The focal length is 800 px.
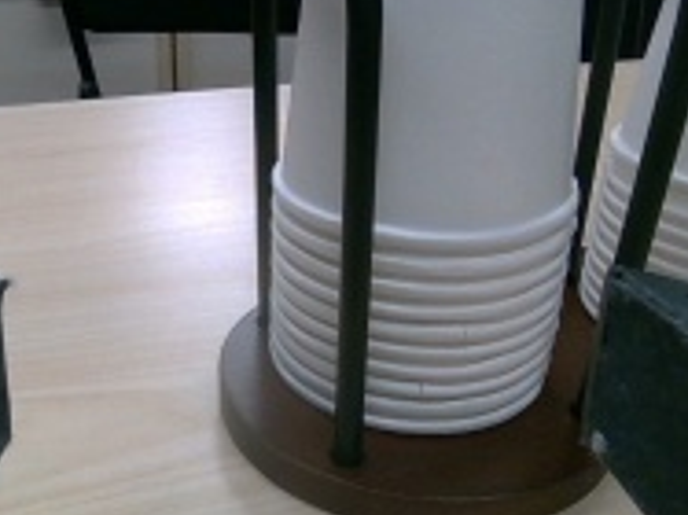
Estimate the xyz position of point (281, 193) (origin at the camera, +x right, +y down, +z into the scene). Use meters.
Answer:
(-0.016, -0.016, 0.195)

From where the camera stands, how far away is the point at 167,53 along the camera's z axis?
155.2cm

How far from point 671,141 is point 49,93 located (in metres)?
1.473

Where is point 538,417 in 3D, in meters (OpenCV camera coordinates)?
(0.048, 0.040, 0.210)

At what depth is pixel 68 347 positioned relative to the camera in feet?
0.804

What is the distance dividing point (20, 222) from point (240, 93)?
0.237 m

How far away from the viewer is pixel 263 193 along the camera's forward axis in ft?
0.711

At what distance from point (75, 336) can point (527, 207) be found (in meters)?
0.149

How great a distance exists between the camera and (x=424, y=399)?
0.636 ft

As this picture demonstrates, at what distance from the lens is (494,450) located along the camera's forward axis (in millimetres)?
197

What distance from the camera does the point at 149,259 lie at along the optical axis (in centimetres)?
30.6

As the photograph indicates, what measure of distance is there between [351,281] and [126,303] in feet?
0.429

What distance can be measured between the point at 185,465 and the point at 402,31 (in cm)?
11.7

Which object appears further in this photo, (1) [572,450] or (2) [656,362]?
(1) [572,450]

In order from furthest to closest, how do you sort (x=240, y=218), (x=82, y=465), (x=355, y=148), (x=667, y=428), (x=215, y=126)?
(x=215, y=126) → (x=240, y=218) → (x=82, y=465) → (x=355, y=148) → (x=667, y=428)

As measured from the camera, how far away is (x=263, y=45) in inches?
8.15

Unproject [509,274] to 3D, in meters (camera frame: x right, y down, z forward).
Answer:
(0.036, 0.004, 0.186)

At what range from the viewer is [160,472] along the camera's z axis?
196mm

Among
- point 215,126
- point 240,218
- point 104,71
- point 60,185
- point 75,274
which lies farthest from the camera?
point 104,71

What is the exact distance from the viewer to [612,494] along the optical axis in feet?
0.668

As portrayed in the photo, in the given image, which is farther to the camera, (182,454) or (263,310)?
(263,310)

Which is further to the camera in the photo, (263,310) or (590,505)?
(263,310)
